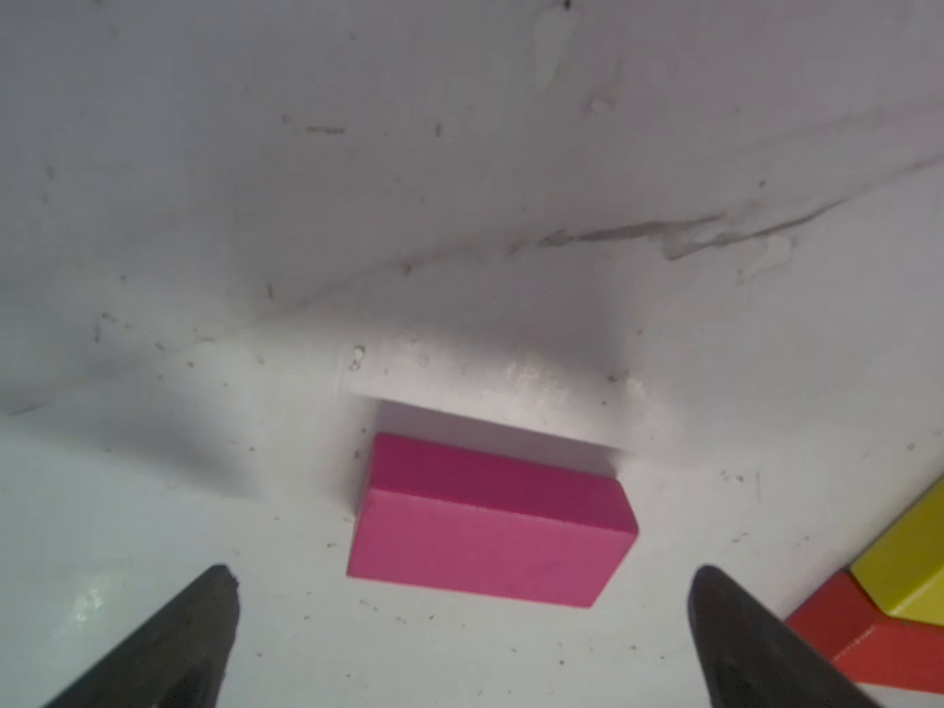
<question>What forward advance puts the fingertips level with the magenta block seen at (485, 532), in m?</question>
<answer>0.006 m</answer>
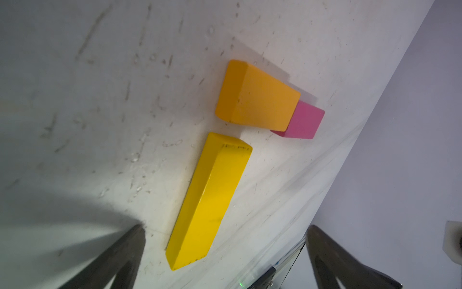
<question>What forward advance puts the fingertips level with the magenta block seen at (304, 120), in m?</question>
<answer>0.068 m</answer>
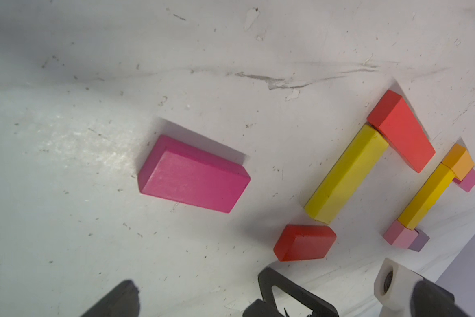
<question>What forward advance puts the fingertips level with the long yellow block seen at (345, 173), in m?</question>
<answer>0.133 m</answer>
